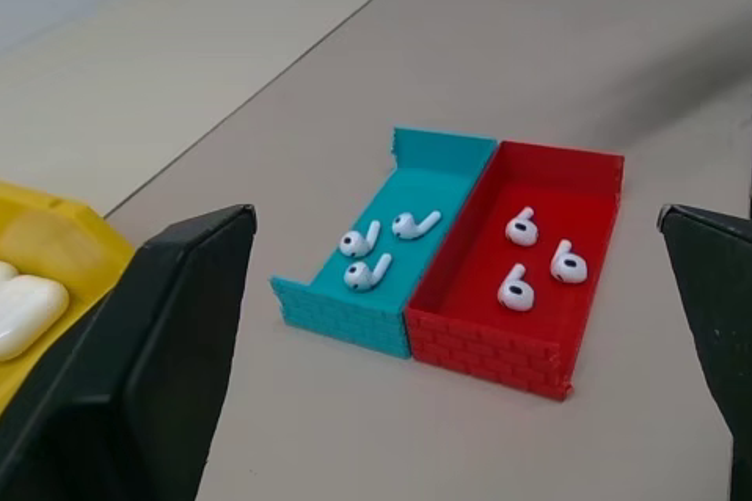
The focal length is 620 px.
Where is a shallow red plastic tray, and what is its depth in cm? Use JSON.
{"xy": [459, 330], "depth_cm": 26.3}
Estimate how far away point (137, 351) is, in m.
0.063
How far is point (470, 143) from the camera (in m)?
0.383
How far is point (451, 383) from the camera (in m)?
0.277
